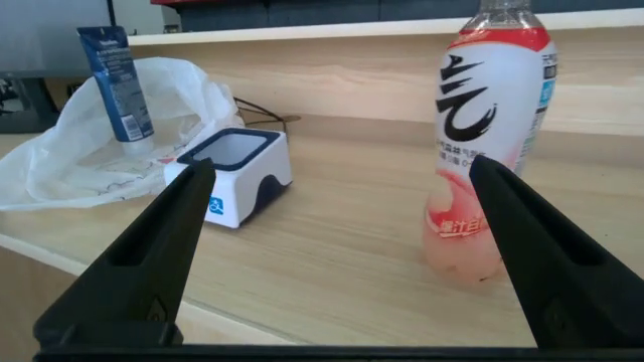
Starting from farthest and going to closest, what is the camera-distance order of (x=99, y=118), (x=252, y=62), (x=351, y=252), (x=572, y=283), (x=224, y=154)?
(x=252, y=62), (x=99, y=118), (x=224, y=154), (x=351, y=252), (x=572, y=283)

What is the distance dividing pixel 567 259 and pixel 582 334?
0.052ft

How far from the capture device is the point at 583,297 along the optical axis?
6.9cm

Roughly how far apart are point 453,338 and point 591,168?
32.9 cm

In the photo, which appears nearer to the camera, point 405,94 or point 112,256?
point 112,256

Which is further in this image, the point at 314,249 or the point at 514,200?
the point at 314,249

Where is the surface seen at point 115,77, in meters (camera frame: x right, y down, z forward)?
(-0.302, -0.152, 0.484)

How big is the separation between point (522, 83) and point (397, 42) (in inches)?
16.37

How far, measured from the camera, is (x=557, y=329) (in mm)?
78

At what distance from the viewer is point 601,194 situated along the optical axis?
1.143 feet

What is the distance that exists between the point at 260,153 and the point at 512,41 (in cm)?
24.1

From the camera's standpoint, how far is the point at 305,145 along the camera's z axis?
1.758 feet

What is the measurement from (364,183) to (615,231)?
240mm

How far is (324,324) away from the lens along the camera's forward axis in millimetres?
229

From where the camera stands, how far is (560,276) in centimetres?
7.6

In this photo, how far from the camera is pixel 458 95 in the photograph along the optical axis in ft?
0.64

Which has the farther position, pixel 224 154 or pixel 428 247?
pixel 224 154

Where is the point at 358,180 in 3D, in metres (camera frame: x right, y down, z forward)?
(0.046, -0.001, 0.412)

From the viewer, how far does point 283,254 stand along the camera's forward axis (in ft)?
0.97

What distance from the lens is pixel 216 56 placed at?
713mm

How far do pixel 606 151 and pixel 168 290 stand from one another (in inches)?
21.67

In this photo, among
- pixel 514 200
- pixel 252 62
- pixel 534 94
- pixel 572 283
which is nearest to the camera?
pixel 572 283

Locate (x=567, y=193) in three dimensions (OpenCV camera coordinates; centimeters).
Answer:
(26.5, 1.3, 35.5)
